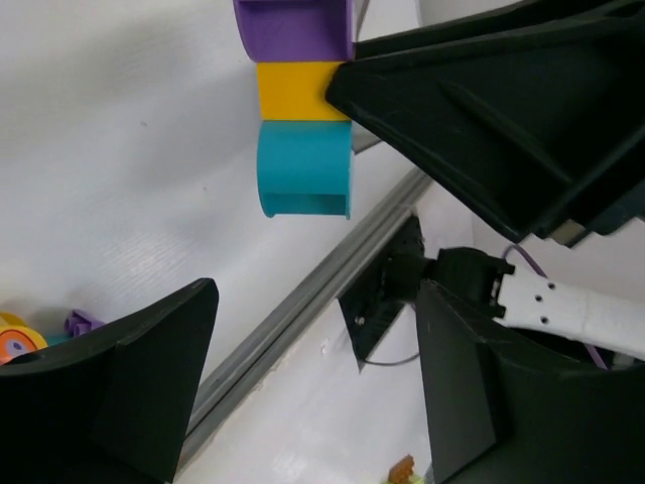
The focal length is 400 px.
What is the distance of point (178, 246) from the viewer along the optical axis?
0.292 metres

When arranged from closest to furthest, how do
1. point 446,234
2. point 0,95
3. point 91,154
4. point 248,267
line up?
point 0,95 → point 91,154 → point 248,267 → point 446,234

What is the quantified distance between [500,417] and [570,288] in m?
0.391

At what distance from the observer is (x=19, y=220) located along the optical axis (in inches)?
8.46

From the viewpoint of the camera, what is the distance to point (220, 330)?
33.0cm

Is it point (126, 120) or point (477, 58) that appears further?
point (126, 120)

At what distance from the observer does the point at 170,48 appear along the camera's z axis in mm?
269

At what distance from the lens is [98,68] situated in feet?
0.774

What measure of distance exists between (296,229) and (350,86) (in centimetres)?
26.9

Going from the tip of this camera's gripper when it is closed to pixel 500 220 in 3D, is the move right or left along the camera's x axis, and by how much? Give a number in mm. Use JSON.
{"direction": "right", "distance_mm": 64}

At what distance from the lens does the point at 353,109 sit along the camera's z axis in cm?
12.6

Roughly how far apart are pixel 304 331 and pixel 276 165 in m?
0.294

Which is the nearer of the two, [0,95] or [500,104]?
[500,104]

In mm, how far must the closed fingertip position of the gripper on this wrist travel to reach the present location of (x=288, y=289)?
245

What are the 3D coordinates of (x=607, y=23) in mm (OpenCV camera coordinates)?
(71, -55, 98)

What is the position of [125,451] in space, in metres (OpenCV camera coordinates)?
(-0.043, 0.044, 0.085)

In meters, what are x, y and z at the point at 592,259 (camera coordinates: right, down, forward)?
(0.442, 0.023, 0.643)

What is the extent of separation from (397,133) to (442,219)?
541mm

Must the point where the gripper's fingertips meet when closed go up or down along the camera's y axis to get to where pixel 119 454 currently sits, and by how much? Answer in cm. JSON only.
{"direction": "down", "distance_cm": 2.7}

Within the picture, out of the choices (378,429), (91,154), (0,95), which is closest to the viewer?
(0,95)

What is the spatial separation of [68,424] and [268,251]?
297mm

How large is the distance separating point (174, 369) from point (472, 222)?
2.345 feet

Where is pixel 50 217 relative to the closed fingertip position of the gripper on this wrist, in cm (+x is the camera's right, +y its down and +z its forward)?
(-15.1, -3.3, 7.7)

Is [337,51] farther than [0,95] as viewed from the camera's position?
No

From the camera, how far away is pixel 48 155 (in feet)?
0.728

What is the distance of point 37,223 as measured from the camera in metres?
0.221

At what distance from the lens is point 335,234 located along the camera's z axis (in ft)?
1.436
